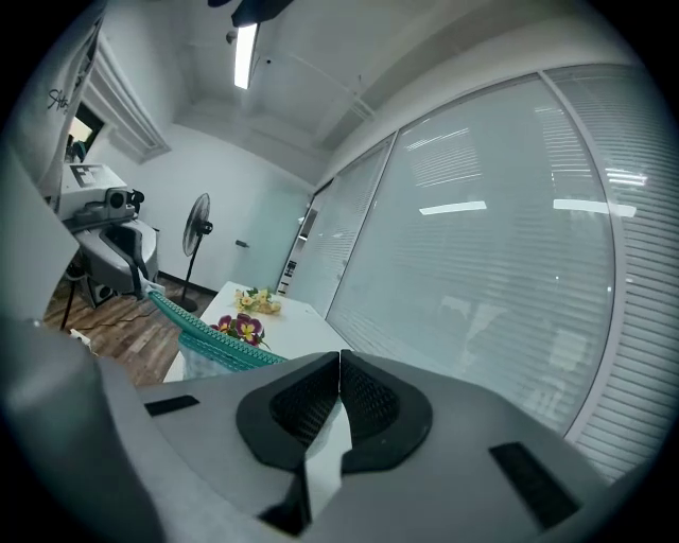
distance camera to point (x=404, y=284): 0.60m
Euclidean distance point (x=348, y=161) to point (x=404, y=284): 1.76m
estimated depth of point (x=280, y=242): 2.60m
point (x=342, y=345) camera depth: 0.68m
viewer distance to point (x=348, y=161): 1.70m
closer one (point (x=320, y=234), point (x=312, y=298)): Point (x=312, y=298)
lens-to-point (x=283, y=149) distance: 2.36m
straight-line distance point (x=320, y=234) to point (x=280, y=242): 1.32m
